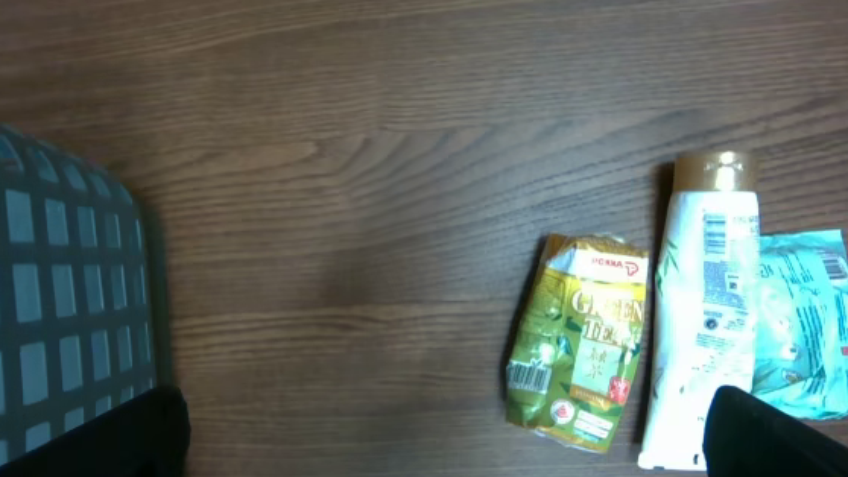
Q: Would you mind estimating how wide the green packet at x=573, y=365 is, in inches?
A: 2.9
Q: Find the distance between the green packet at x=573, y=365 and the camera. I need it in inches.
A: 12.2
Q: How long is the green packet at x=573, y=365 in reality, in inches?
A: 5.0
Q: distance the white tube at x=711, y=239 and the green packet at x=573, y=365
I need it in inches.
A: 4.6
